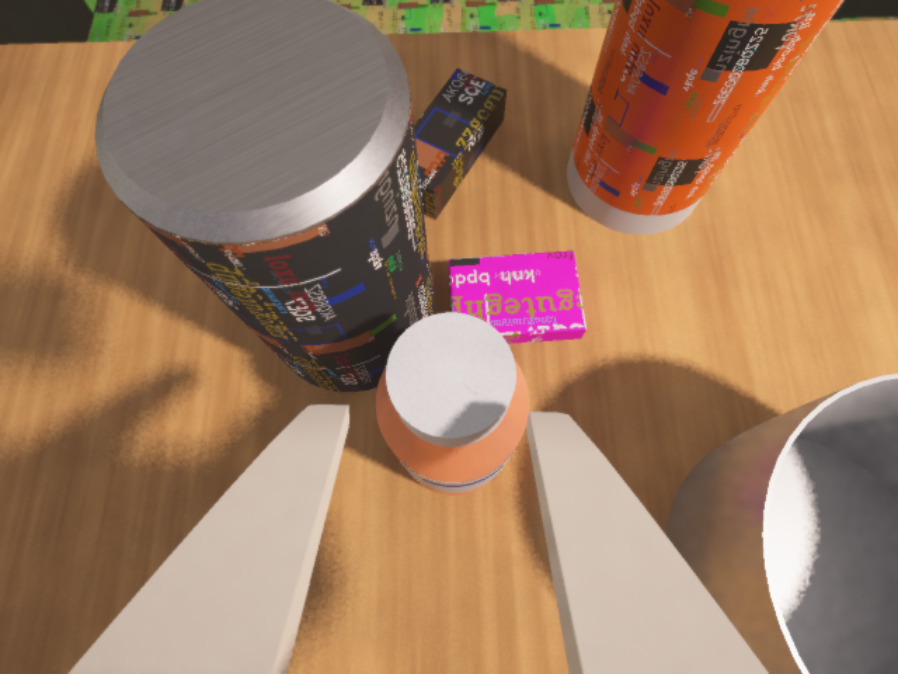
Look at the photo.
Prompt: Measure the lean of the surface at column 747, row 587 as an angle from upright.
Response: 0 deg

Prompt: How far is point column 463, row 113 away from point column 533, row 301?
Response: 0.090 m

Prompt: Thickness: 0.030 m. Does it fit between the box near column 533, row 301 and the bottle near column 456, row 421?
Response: no

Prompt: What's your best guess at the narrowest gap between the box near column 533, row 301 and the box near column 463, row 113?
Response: 0.026 m

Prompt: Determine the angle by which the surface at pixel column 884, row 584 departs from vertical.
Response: 90 deg

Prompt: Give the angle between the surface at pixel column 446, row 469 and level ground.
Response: 64 deg

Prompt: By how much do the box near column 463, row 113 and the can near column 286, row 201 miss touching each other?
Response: 0.023 m

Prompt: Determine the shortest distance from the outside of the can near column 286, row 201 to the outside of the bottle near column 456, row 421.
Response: 0.010 m

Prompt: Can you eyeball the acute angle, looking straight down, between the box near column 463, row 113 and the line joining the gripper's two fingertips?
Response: 61 deg

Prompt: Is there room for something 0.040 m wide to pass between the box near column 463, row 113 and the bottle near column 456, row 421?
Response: yes

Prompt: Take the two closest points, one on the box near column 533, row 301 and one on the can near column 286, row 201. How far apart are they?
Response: 0.007 m

